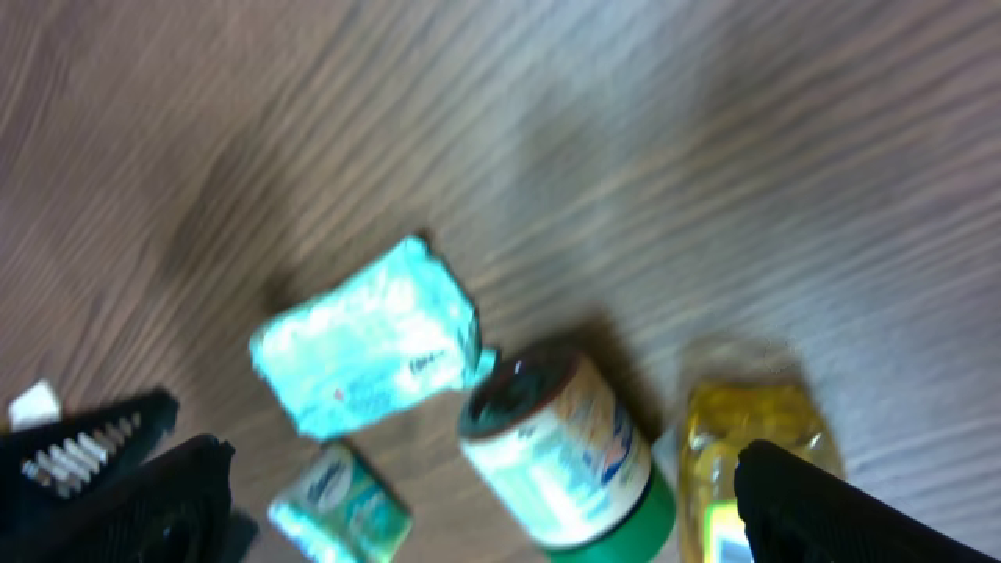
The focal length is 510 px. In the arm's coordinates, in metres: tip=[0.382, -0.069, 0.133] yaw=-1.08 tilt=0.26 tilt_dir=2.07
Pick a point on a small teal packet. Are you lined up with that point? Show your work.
Small teal packet: at (373, 346)
Going straight down, the gripper lands at: (582, 228)
Offset right in the picture ≈ -0.095 m
Offset up in the picture ≈ -0.063 m
Picture right, in the arm's axes = (cos(yaw), sin(yaw)) = (cos(-1.08), sin(-1.08)) = (0.471, -0.882)
Picture up, in the arm's axes = (-sin(yaw), cos(yaw)) = (0.882, 0.471)
Move = offset right × picture right + offset up × picture up = -0.095 × (0.471, -0.882) + (-0.063) × (0.882, 0.471) = (-0.100, 0.054) m
Goal = tip + move = (0.382, -0.069) + (-0.100, 0.054) = (0.282, -0.015) m
Distance to move = √((-0.100)² + 0.054²) = 0.114 m
Lined up (within 0.02 m)? 0.114 ≥ 0.02, so no
